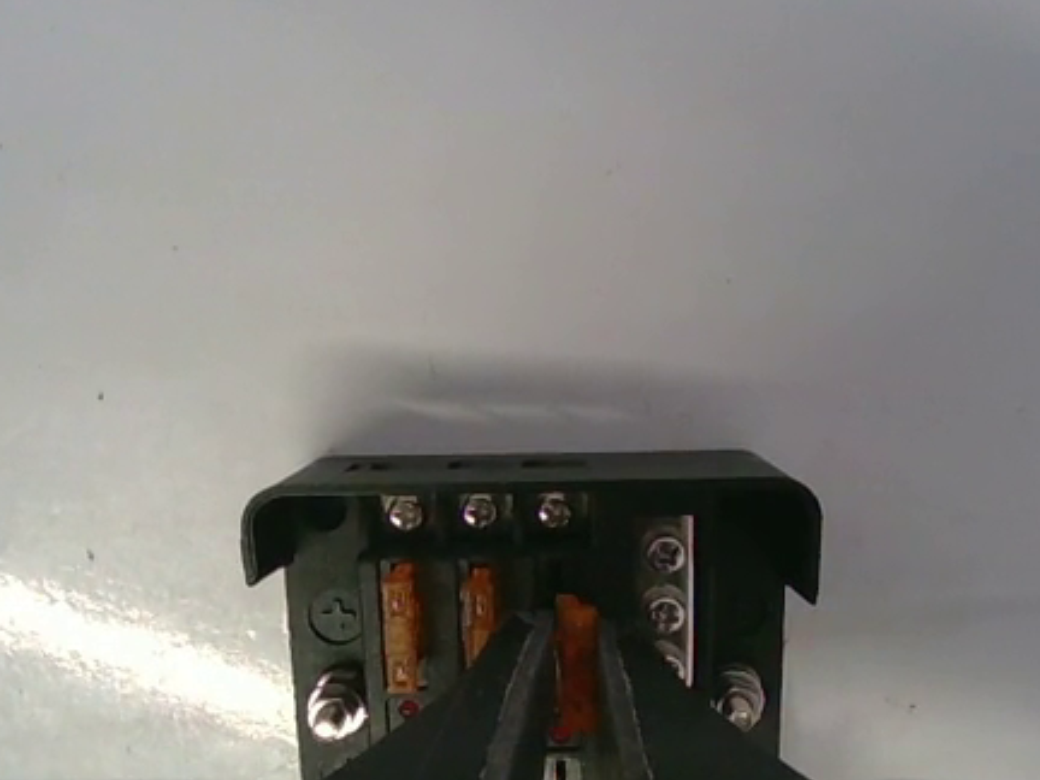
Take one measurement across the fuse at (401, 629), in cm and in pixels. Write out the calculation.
Physical size ≈ 2.1 cm
Edge pixels: (398, 564), (404, 692)
Apparent size = sqrt((404 - 398)^2 + (692 - 564)^2) = 128 px
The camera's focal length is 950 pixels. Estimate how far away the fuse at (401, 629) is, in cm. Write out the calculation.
Depth = focal length * physical size / apparent size = 950 * 2.1 / 128 = 15.6 cm
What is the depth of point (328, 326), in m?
0.165
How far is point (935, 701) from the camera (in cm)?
18.6
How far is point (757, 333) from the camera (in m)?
0.169
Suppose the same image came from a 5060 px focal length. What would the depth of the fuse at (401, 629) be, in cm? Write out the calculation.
Depth = focal length * physical size / apparent size = 5060 * 2.1 / 128 = 83.0 cm
